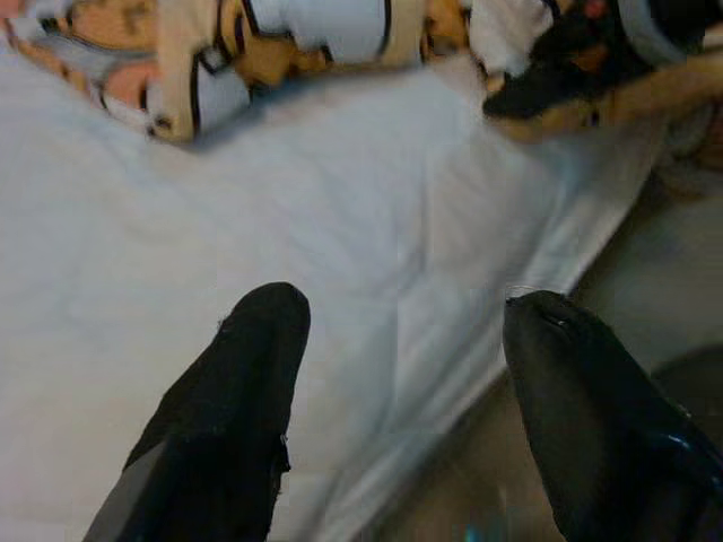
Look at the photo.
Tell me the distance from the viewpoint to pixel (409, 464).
Around 0.33 metres
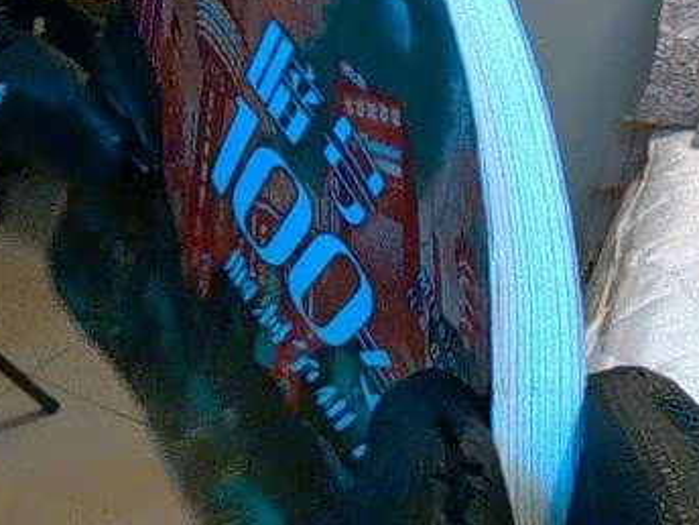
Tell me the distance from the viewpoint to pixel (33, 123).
Around 0.22 metres
